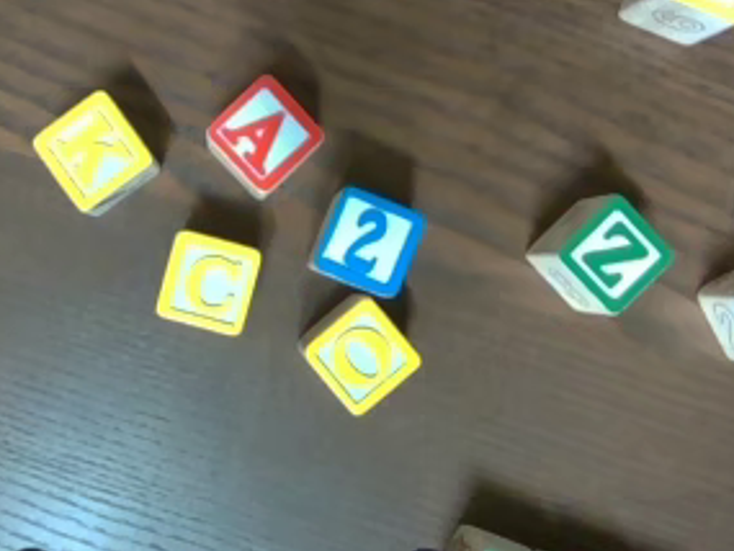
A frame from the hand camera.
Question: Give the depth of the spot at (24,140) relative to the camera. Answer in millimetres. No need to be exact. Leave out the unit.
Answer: 292

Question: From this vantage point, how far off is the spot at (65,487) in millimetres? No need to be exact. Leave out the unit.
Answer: 297

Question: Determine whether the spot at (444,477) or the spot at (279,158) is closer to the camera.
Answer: spot at (279,158)

